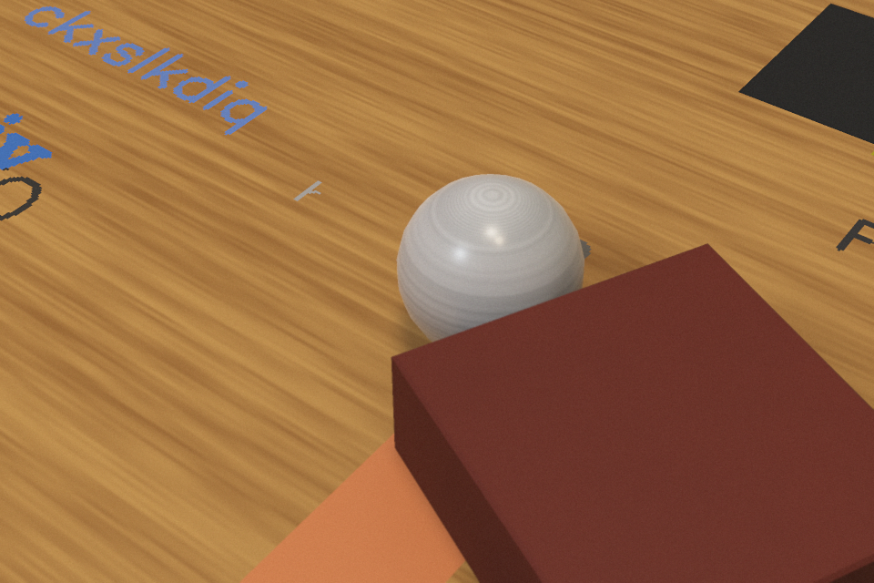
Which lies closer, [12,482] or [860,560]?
[860,560]

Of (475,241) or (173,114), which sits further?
(173,114)

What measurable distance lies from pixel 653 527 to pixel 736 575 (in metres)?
0.016

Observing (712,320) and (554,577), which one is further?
(712,320)

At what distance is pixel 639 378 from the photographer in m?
0.252

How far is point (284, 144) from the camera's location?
353 mm

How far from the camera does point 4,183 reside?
341 millimetres

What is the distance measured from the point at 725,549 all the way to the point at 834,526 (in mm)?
20

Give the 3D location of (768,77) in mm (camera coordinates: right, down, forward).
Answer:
(92, -59, 374)

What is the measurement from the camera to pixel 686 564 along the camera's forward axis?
22.1 cm

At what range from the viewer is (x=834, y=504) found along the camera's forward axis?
230mm

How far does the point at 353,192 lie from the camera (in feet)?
1.108

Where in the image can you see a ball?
(485, 253)

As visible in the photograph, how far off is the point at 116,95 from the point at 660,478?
204mm

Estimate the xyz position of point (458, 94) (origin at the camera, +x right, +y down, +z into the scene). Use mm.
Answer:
(6, -54, 369)

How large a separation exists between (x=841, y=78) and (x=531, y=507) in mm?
198

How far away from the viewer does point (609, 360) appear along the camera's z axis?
0.255 metres

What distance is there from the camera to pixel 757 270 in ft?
1.036
